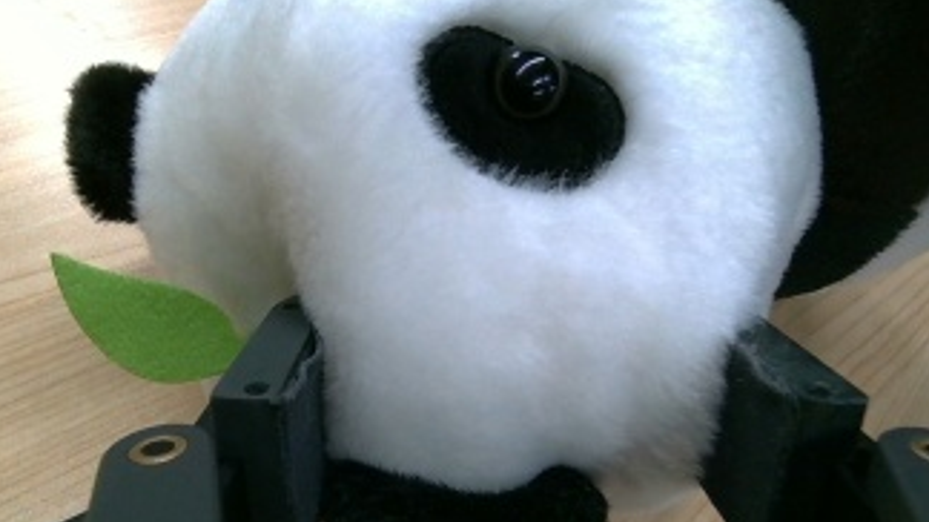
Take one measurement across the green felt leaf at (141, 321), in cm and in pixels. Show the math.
Real size ≈ 2.1 cm
Endpoints: (128, 370), (152, 282)
Size in the image = sqrt((152 - 128)^2 + (370 - 282)^2) = 91 px
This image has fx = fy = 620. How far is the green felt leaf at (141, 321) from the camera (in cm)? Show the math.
Distance = focal length * real size / size in the image = 620 * 2.1 / 91 = 14.3 cm
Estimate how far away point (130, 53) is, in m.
0.216
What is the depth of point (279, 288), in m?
0.112
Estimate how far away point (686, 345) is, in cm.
8.1
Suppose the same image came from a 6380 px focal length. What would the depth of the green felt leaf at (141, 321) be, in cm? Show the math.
Distance = focal length * real size / size in the image = 6380 * 2.1 / 91 = 147.2 cm
